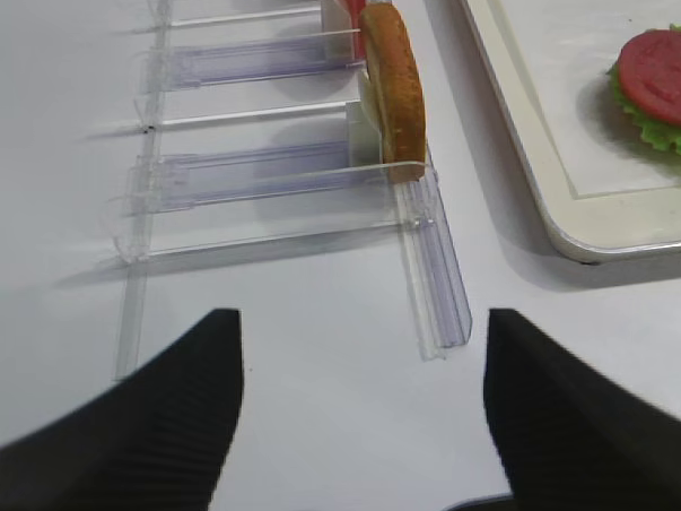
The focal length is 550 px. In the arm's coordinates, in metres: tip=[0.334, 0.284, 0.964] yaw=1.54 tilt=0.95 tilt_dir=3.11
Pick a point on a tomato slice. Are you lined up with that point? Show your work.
Tomato slice: pixel (669, 69)
Where the gripper would land if lowered vertically: (363, 473)
Gap right in the picture ≈ 0.197 m
Gap up in the picture ≈ 0.228 m
Picture right, in the arm's axes = (cos(yaw), sin(yaw)) = (cos(1.54), sin(1.54)) = (0.031, 1.000)
Picture up, in the arm's axes = (-sin(yaw), cos(yaw)) = (-1.000, 0.031)
Move = gap right * picture right + gap up * picture up = 0.197 * (0.031, 1.000) + 0.228 * (-1.000, 0.031) = (-0.222, 0.204) m
New position = tip + move = (0.334, 0.284) + (-0.222, 0.204) = (0.112, 0.488) m
Distance to move = sqrt((-0.222)^2 + 0.204^2) = 0.301 m
Lined up (within 0.02 m)? 0.301 >= 0.02, so no
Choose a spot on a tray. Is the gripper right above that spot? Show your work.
Tray: pixel (593, 228)
Where the gripper would land if lowered vertically: (363, 473)
Gap right in the picture ≈ 0.136 m
Gap up in the picture ≈ 0.128 m
Picture right, in the arm's axes = (cos(yaw), sin(yaw)) = (cos(1.54), sin(1.54)) = (0.031, 1.000)
Picture up, in the arm's axes = (-sin(yaw), cos(yaw)) = (-1.000, 0.031)
Move = gap right * picture right + gap up * picture up = 0.136 * (0.031, 1.000) + 0.128 * (-1.000, 0.031) = (-0.124, 0.140) m
New position = tip + move = (0.334, 0.284) + (-0.124, 0.140) = (0.210, 0.424) m
Distance to move = sqrt((-0.124)^2 + 0.140^2) = 0.187 m
Lined up (within 0.02 m)? 0.187 >= 0.02, so no
